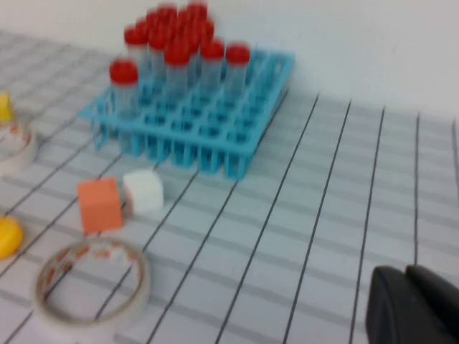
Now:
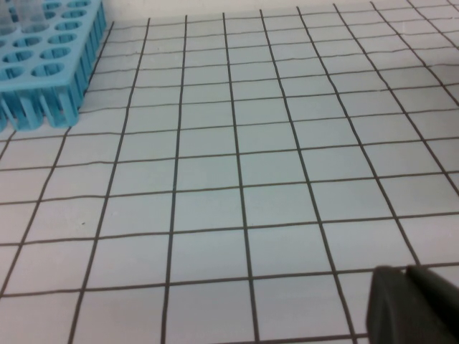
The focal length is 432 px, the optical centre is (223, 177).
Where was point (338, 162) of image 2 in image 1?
hidden
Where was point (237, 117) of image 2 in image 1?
[370, 217]
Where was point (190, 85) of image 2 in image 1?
[336, 174]
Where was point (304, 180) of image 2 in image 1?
hidden
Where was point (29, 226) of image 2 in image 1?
[196, 255]
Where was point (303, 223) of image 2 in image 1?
hidden
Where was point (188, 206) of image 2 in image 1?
[312, 284]
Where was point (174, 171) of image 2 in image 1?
[307, 249]
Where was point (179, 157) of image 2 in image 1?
[314, 238]
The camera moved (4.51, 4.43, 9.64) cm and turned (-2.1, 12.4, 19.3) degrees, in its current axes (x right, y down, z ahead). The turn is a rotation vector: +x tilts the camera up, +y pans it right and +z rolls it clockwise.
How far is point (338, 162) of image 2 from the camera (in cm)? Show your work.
Match in image 1: hidden, so can't triangulate
Depth ~ 34.4 cm
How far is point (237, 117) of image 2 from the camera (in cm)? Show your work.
Match in image 1: (370, 217)
Lens distortion: small
With the camera's turn undone = (370, 217) rotated by (2.1, -12.4, -19.3) degrees = (275, 167)
Parallax in y = 167 - 117 = 50 px
Pixels from centre = 167 - 177 = -10 px
Depth = (focal length * move down - pixels from centre * move ahead) / parallax = (432 * 4.43 - (-10) * 9.64) / 50 = (1913.76 - (-96.4)) / 50 = 2010.16 / 50 = 40.2 cm
